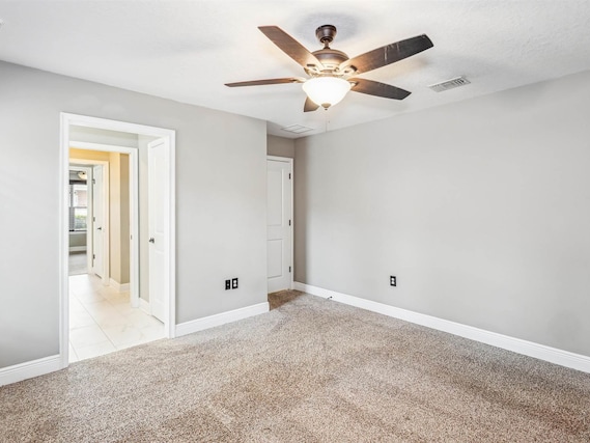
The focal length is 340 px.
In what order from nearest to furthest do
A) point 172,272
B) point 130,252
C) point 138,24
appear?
point 138,24
point 172,272
point 130,252

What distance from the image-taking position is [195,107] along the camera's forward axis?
365 cm

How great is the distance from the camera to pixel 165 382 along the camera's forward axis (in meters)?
2.62

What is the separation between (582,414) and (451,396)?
795 millimetres

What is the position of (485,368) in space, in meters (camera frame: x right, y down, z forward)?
(1.60, 1.24, 2.77)

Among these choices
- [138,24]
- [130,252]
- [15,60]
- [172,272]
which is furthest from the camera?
[130,252]

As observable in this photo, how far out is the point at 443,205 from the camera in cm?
364

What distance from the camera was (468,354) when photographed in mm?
3045

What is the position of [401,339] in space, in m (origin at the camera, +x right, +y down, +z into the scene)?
(1.09, 1.21, 3.39)

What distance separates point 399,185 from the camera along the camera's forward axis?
13.2ft

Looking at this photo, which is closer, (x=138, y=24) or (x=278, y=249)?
(x=138, y=24)

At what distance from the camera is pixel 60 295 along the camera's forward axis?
9.34ft

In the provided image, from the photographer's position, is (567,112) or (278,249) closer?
(567,112)

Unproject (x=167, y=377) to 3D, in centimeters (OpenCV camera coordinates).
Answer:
(-101, 124, 270)

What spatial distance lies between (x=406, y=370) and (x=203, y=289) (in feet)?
7.35

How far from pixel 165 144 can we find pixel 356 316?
9.63ft

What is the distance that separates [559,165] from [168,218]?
3688mm

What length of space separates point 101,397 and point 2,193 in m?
1.69

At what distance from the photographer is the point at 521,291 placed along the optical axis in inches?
121

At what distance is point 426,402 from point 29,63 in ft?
12.6

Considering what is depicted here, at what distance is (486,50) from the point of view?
7.61 ft

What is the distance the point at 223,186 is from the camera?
3913 mm
